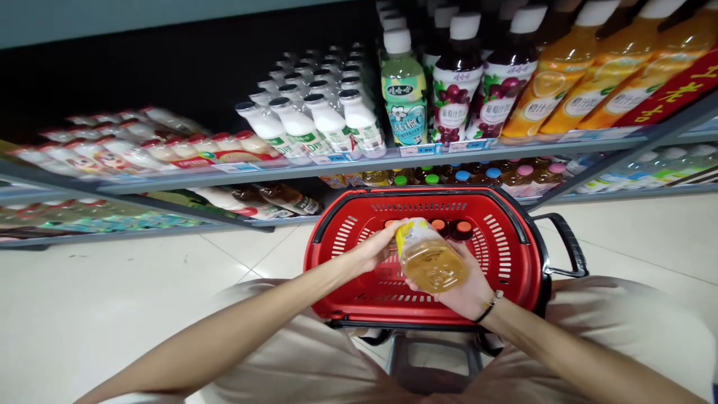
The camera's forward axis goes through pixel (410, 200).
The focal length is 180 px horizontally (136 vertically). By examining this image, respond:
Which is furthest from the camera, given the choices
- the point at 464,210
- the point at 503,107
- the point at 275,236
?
the point at 275,236

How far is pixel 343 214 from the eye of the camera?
0.49 metres

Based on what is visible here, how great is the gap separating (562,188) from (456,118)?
0.56 meters

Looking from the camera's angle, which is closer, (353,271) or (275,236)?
(353,271)

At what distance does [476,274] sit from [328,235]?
360mm

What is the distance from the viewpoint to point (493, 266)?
49.4 cm

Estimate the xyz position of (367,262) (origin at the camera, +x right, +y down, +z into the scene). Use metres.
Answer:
(-0.069, 0.132, 0.285)

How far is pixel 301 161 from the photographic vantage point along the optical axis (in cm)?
35.8

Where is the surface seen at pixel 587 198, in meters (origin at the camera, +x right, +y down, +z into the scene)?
(0.656, -0.007, 0.665)

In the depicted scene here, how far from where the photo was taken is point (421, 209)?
55.2cm

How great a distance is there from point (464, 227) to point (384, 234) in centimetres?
29.3

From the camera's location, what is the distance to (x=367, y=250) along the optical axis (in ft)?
0.93

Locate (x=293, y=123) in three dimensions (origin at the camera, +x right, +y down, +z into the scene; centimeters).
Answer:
(-18.4, -15.9, 27.8)

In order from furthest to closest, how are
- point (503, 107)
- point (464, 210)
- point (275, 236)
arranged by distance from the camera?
point (275, 236), point (464, 210), point (503, 107)

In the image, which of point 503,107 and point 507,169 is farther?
point 507,169

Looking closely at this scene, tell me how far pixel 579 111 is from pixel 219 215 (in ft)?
3.64

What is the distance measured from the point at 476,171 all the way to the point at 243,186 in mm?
723

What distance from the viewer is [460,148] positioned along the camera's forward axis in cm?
34.4

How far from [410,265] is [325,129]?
301mm

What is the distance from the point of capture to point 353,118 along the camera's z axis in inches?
10.96

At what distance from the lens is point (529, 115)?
0.951 feet

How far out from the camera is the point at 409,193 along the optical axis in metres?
0.48

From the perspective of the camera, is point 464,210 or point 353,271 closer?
point 353,271
